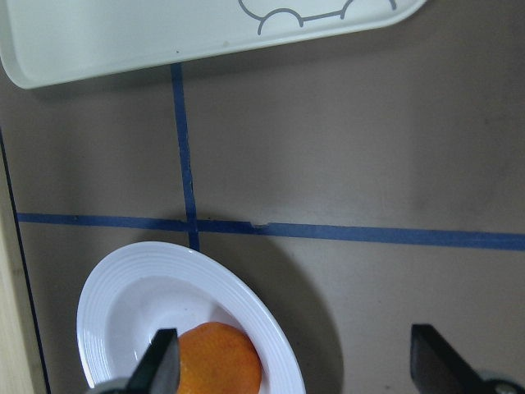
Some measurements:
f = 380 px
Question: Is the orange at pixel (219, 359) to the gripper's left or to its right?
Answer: left

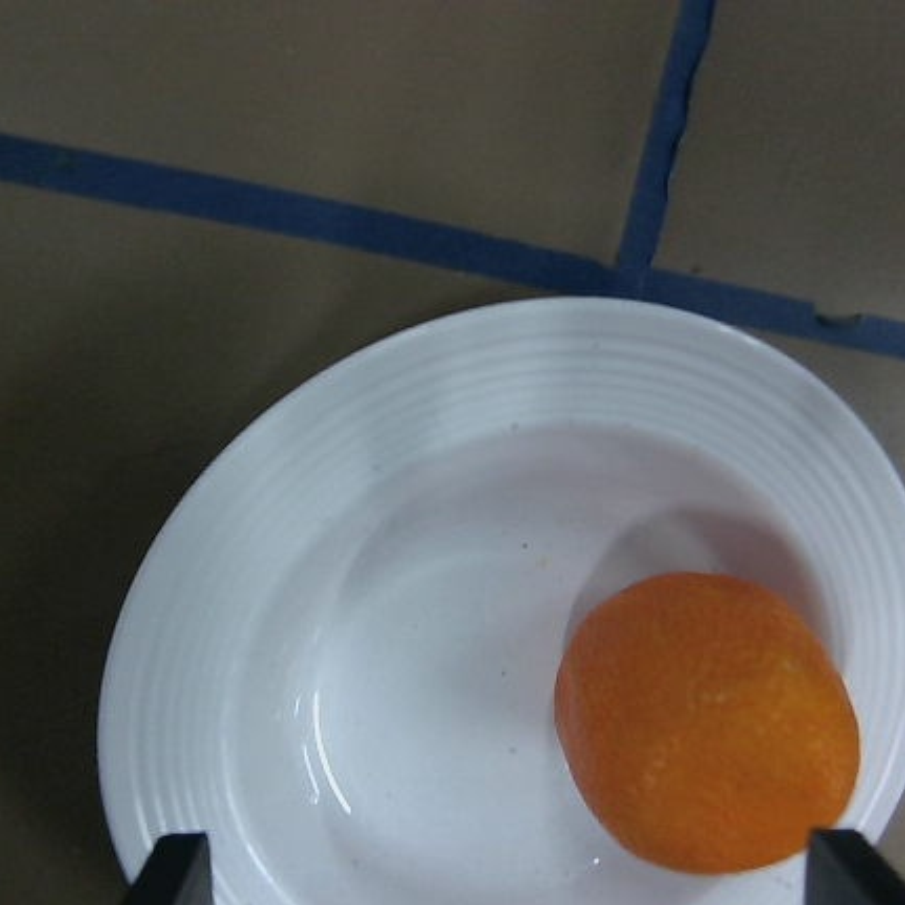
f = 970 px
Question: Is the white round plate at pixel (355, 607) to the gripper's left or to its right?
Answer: left

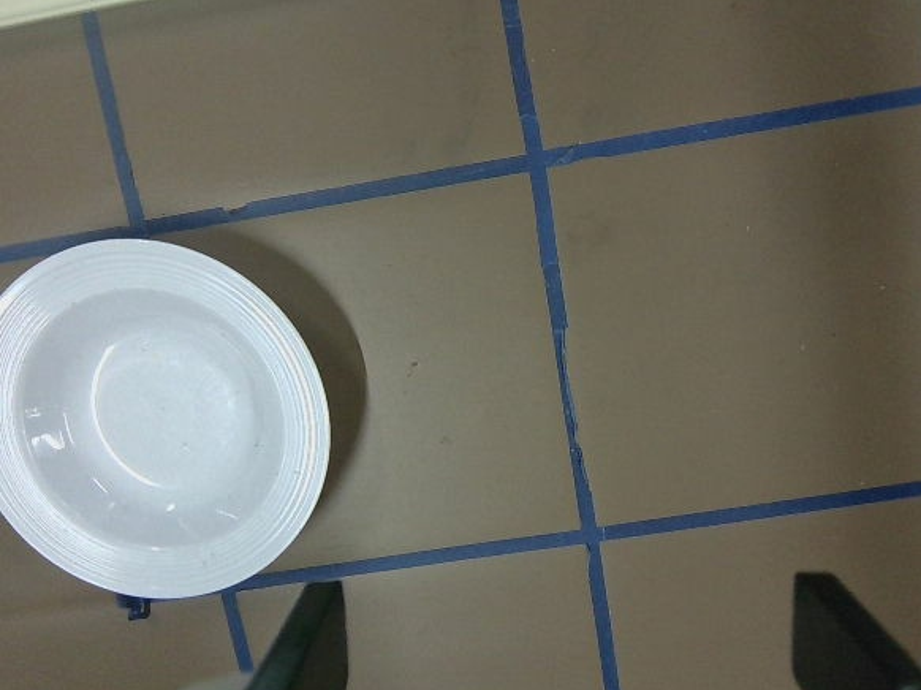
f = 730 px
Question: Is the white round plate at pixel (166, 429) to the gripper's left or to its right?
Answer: left

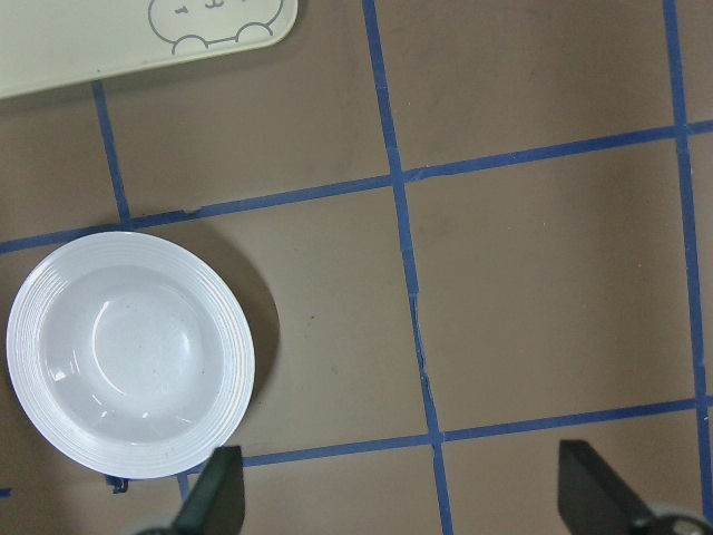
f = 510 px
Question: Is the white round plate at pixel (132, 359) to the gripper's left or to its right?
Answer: left

